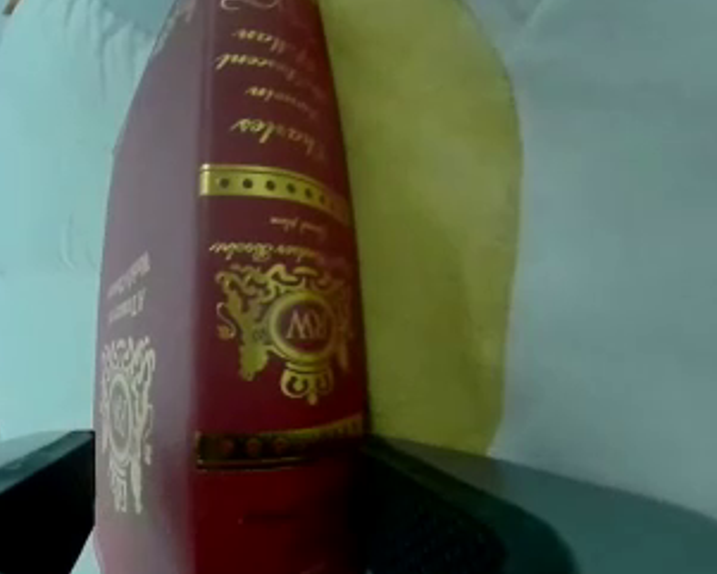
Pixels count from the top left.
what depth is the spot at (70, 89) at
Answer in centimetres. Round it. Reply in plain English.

In camera coordinates, the spot at (70, 89) has a depth of 28 centimetres.

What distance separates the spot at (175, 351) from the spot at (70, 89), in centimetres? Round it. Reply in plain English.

In the real scene, the spot at (175, 351) and the spot at (70, 89) are separated by 42 centimetres, point to point.

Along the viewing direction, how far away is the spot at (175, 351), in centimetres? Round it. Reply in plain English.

The spot at (175, 351) sits 7 centimetres from the camera.

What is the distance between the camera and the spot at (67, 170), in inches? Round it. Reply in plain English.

Relative to the camera, the spot at (67, 170) sits at a depth of 12 inches.

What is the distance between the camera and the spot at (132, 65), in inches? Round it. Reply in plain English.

From the viewpoint of this photo, the spot at (132, 65) is 11 inches away.

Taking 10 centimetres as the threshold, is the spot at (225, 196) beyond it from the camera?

No.

